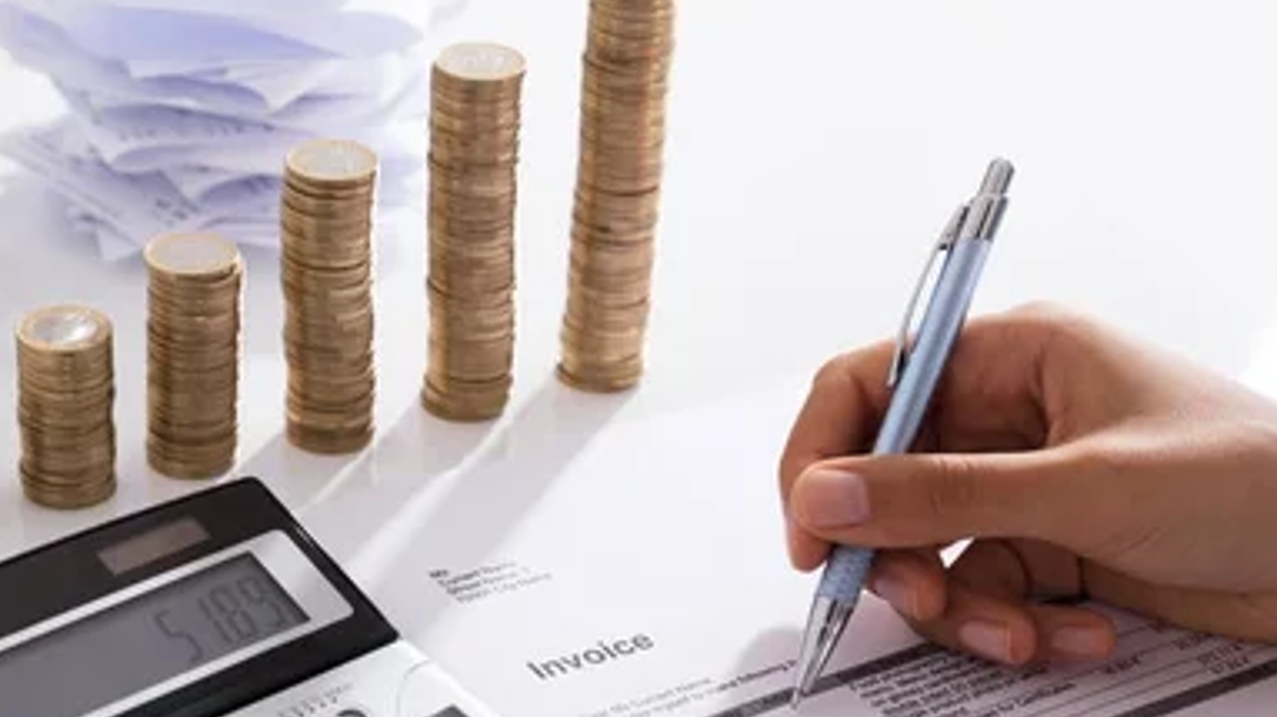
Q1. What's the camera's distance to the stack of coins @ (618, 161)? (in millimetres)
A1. 919 mm or so.

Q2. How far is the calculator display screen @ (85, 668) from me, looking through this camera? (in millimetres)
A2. Depth: 796 mm.

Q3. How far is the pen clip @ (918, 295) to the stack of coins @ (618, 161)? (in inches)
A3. 3 in

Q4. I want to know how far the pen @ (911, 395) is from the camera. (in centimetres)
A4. The pen @ (911, 395) sits about 85 cm away.

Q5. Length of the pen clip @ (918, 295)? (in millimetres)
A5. I'd put the pen clip @ (918, 295) at 43 mm.

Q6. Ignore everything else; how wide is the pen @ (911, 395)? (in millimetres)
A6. 9 mm, roughly.

